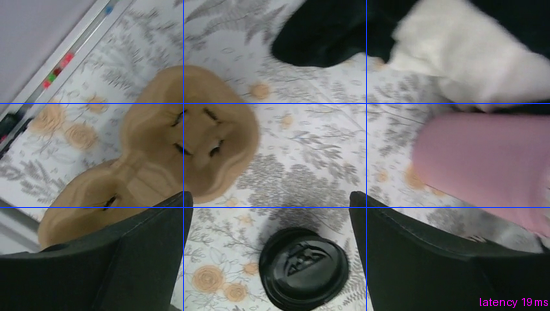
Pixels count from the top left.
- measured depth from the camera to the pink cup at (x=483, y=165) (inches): 10.2
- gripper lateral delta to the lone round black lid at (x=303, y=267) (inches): right 1.3
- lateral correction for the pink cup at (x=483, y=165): right
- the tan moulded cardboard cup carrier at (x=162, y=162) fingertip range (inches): 5.4
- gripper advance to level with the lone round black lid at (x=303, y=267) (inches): 1.0
